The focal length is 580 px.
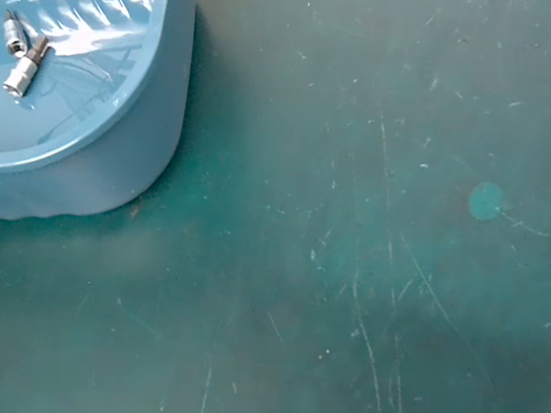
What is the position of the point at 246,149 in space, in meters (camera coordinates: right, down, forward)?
(-0.014, -0.025, 0.261)

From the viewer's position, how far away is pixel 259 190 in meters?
0.250

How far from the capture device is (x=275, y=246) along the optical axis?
23.8cm

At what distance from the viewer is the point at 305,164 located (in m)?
0.253

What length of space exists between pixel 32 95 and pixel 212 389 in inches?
6.83

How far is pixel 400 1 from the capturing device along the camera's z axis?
0.287m

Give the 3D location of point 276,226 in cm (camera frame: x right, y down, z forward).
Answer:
(-0.1, 0.7, 24.2)

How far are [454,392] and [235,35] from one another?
18.2cm

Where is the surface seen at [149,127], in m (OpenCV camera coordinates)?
(-0.050, -0.029, 0.221)

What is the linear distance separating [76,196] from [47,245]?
3.7 centimetres

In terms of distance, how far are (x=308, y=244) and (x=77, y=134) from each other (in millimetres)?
100

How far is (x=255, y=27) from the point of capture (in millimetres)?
291

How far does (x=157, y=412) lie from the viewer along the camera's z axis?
0.702 ft

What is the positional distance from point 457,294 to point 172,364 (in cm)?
10.8

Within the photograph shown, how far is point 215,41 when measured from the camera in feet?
0.954

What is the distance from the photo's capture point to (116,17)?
0.304m

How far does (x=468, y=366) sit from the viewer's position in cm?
21.1

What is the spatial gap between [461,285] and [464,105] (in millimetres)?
76
